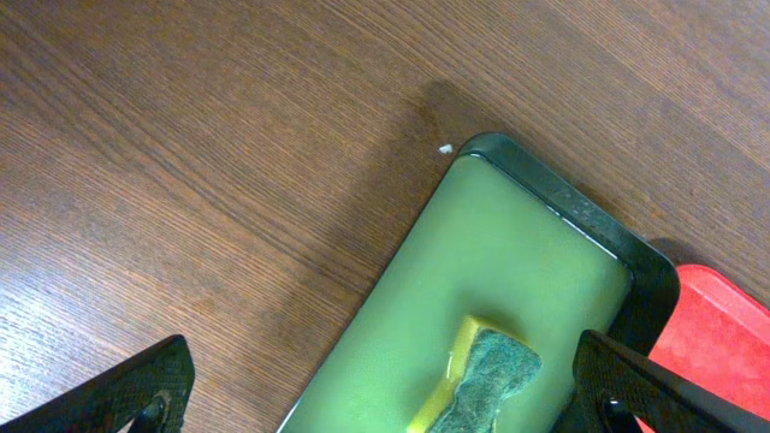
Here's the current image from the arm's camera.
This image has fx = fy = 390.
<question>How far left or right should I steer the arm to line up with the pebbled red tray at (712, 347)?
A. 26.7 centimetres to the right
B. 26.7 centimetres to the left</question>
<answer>A</answer>
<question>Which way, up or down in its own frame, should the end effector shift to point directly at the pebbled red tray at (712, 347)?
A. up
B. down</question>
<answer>B</answer>
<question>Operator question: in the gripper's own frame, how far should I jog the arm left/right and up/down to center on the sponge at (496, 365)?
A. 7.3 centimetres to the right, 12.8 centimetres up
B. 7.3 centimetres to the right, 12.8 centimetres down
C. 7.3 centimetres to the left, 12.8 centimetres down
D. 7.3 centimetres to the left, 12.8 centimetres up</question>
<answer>B</answer>
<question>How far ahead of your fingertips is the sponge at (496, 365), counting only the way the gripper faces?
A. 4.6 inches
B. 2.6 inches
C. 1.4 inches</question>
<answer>A</answer>
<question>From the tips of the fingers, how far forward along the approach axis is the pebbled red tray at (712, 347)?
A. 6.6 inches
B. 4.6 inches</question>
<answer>A</answer>
